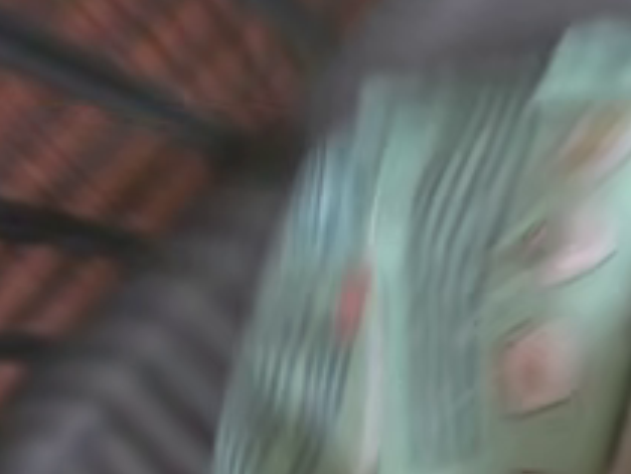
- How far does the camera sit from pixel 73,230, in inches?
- Depth: 9.8 in.
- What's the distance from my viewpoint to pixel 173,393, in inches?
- Looks like 11.5 in.
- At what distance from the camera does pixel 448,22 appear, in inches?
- Estimated at 10.7 in.
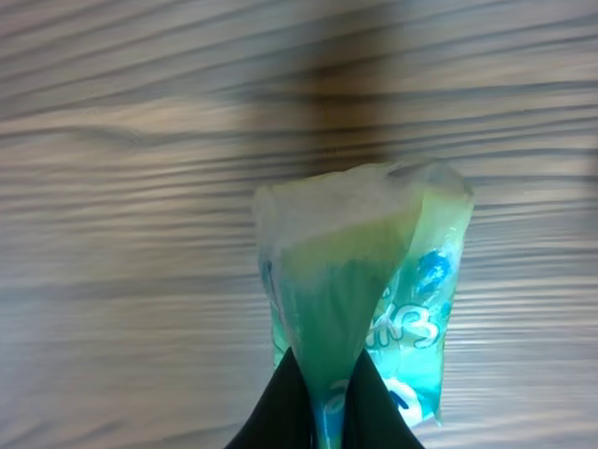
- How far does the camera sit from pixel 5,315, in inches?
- Depth: 7.9 in.
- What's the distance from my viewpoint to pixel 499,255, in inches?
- Looks like 6.0 in.
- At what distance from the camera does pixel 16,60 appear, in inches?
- Estimated at 5.7 in.
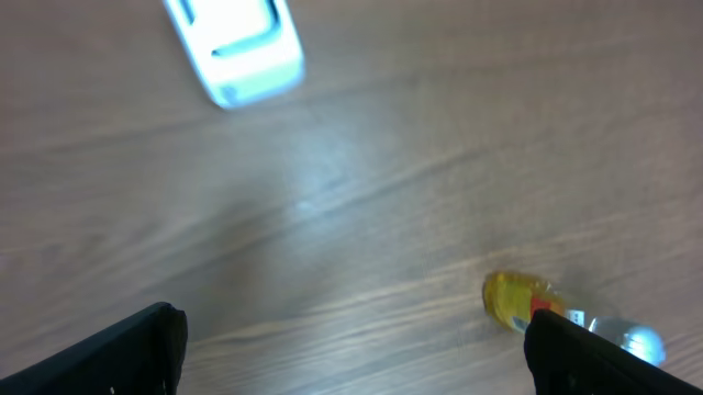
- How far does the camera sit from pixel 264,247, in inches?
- Depth: 13.9 in.
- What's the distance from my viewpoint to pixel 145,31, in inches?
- Looks like 13.5 in.
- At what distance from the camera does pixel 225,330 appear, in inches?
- Estimated at 13.4 in.
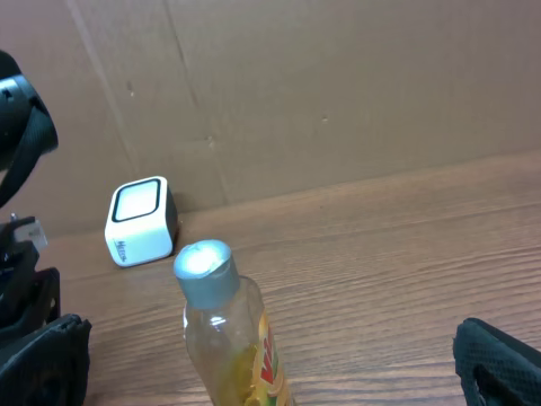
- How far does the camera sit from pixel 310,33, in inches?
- Depth: 20.9 in.
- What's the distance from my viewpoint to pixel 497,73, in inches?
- Looks like 21.0 in.
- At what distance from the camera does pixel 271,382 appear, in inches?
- Estimated at 8.5 in.
